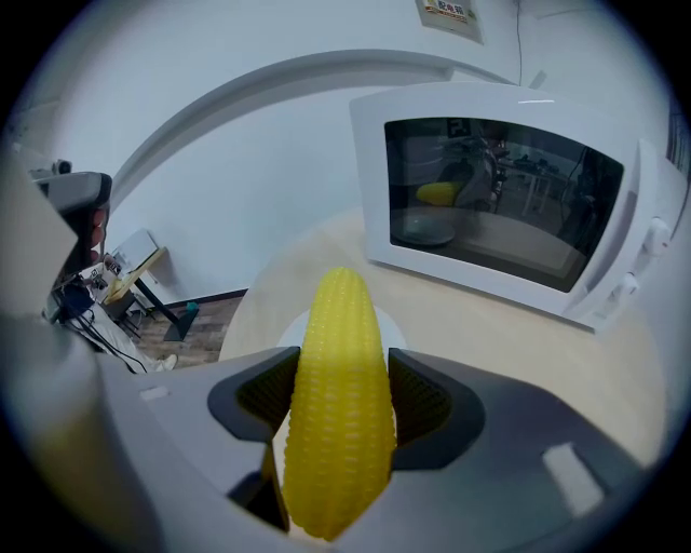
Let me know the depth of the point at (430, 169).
0.155 m
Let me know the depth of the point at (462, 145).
0.119 m
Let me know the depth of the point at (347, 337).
0.082 m
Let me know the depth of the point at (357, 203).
1.056 m
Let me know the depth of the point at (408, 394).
0.061 m
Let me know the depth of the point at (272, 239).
1.143 m
